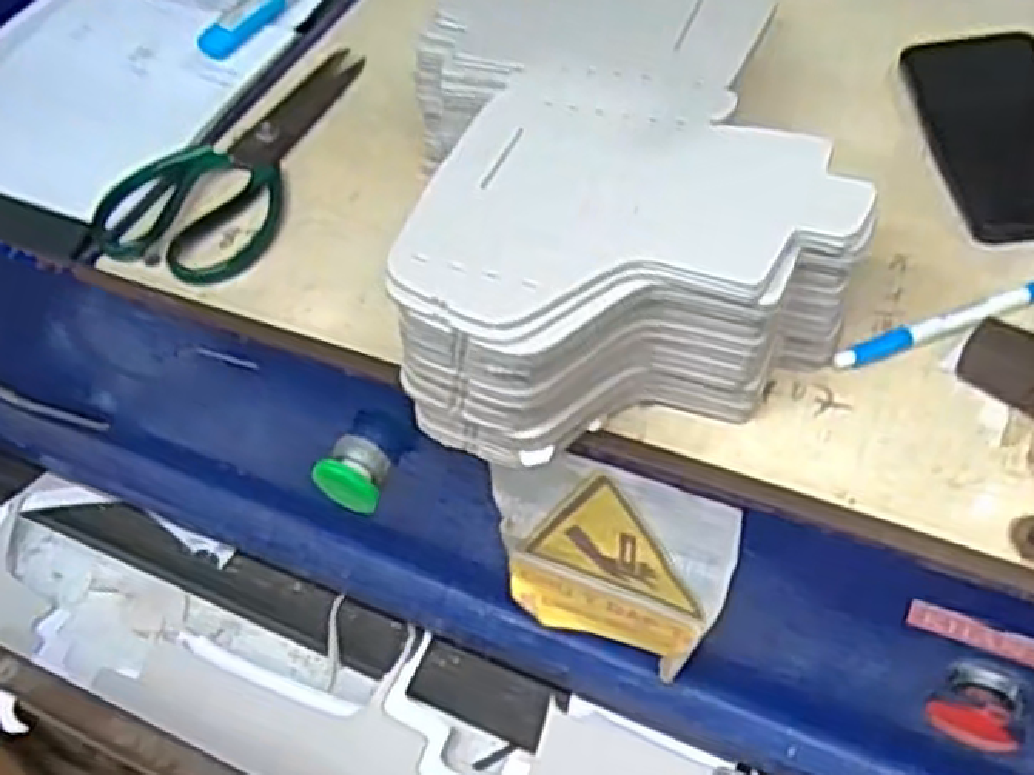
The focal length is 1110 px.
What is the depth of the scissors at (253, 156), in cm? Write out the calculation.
Edge pixels: (90, 233), (362, 69)
Actual size parallel to the image plane ≈ 19.1 cm
Size in pixels = √((362 − 90)² + (233 − 69)²) = 318 px
Distance from the camera = focal length × actual size ÷ size in pixels = 1110 × 19.1 ÷ 318 = 66.7 cm
